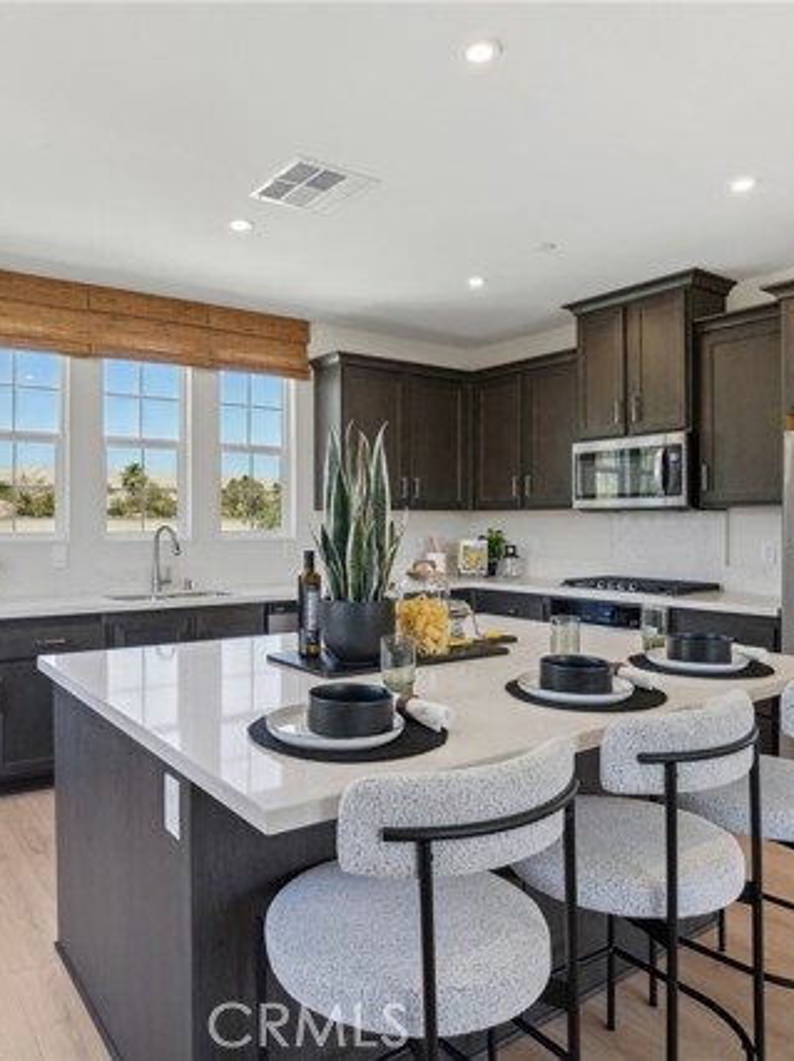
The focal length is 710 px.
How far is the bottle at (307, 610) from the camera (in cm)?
221.2
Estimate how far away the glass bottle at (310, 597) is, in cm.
221.2
